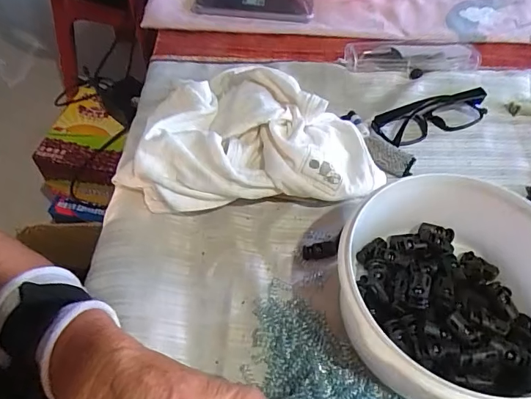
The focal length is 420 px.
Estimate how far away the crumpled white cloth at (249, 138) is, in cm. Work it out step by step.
Endpoints: (114, 175), (386, 179)
Real size ≈ 26.4 cm
Size in pixels = √((386 - 114)² + (179 - 175)²) = 272 px
Depth = focal length · real size / size in pixels = 420 · 26.4 / 272 = 40.8 cm
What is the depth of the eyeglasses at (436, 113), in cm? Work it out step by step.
Endpoints: (372, 130), (486, 95)
Real size ≈ 12.7 cm
Size in pixels = √((486 - 372)² + (130 - 95)²) = 119 px
Depth = focal length · real size / size in pixels = 420 · 12.7 / 119 = 44.8 cm
